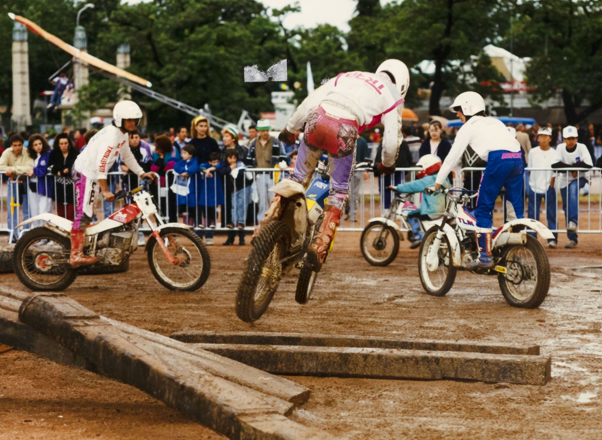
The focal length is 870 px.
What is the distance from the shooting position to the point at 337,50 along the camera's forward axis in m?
48.5

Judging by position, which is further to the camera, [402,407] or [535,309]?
[535,309]

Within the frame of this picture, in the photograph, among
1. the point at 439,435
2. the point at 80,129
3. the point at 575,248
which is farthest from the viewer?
the point at 80,129

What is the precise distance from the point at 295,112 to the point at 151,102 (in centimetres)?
4138

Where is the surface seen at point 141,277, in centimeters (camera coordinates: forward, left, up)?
(1073, 196, -71)

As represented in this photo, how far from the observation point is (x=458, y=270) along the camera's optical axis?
10084mm

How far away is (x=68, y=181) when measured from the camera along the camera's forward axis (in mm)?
13878

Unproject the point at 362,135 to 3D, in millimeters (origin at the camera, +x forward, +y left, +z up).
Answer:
(34563, -2441, 3356)

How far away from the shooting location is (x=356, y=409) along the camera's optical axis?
4983 millimetres

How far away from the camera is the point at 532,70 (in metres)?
45.9

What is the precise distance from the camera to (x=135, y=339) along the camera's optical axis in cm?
487

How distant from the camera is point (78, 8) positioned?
2491 inches

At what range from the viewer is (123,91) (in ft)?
138

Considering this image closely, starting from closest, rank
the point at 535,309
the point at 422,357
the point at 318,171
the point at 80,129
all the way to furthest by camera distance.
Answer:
the point at 422,357 → the point at 318,171 → the point at 535,309 → the point at 80,129

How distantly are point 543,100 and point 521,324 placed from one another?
138 feet

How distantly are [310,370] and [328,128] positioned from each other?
1.86 meters

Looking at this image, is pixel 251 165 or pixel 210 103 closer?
pixel 251 165

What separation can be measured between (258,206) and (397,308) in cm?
665

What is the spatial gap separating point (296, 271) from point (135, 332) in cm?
599

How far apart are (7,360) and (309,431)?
330 centimetres

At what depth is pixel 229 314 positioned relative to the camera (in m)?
8.09

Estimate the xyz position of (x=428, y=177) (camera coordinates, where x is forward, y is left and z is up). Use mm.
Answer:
(12096, -1776, 594)

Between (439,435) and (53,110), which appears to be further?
(53,110)
